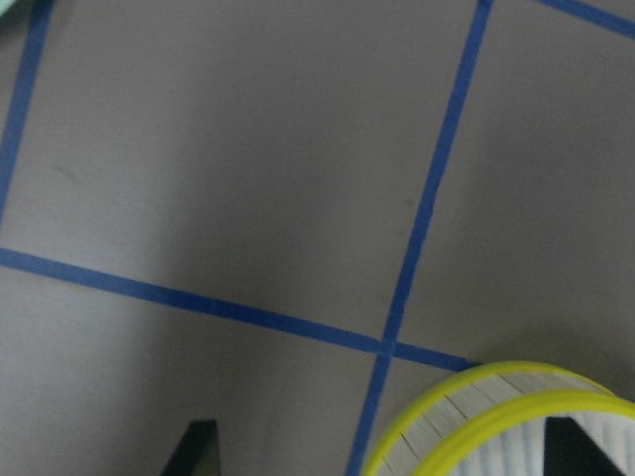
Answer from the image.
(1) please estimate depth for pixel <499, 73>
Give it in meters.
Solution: 0.331
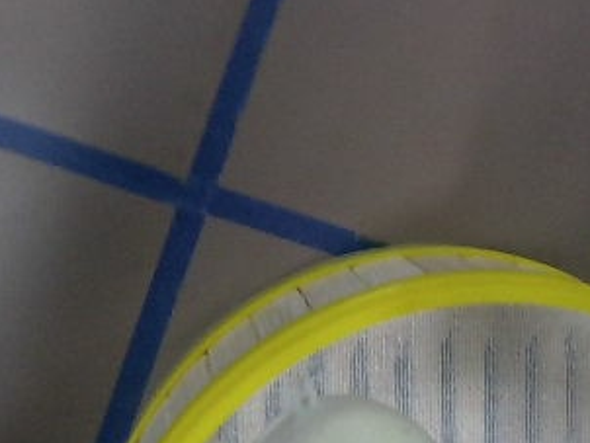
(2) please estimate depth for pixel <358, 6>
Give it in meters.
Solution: 0.296
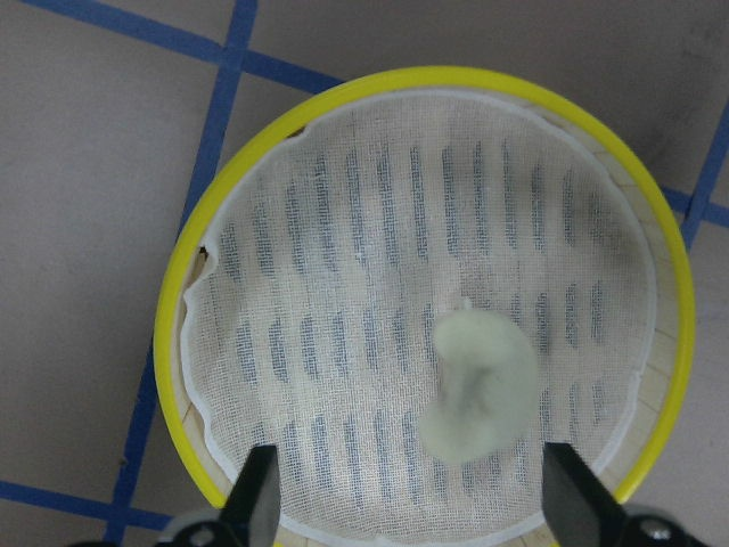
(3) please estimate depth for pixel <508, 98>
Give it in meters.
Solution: 0.197
